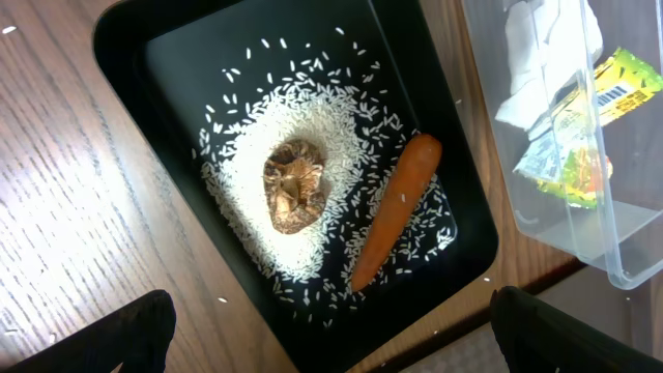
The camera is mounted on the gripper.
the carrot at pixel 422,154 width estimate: 2.4 cm
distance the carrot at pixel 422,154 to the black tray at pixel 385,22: 10.1 cm
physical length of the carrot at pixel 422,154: 13.5 cm
